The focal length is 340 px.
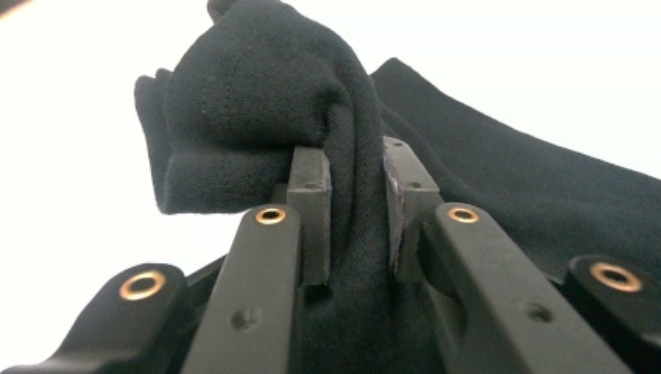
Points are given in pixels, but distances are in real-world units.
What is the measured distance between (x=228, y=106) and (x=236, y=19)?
33mm

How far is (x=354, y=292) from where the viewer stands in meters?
0.10

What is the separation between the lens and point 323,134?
0.11 m

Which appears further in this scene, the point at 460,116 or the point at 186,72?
the point at 460,116

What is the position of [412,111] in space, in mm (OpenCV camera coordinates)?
(49, -44, 198)

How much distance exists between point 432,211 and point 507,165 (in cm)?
10.3

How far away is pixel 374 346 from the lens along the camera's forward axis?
96 mm

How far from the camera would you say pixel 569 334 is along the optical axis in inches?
1.91

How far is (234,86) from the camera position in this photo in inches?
4.14

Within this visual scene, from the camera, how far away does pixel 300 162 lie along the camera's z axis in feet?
0.33

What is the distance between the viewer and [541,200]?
0.15 m

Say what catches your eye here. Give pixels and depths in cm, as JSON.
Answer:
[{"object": "black garment", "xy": [258, 117], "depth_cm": 10.6}]

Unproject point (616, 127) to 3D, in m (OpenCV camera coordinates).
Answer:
(0.173, -0.036, 0.201)

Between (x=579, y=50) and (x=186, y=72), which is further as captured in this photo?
(x=579, y=50)

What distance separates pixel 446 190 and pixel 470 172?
0.03 metres

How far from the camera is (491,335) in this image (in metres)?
0.05

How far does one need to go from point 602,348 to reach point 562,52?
0.26 metres

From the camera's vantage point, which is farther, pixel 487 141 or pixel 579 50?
pixel 579 50
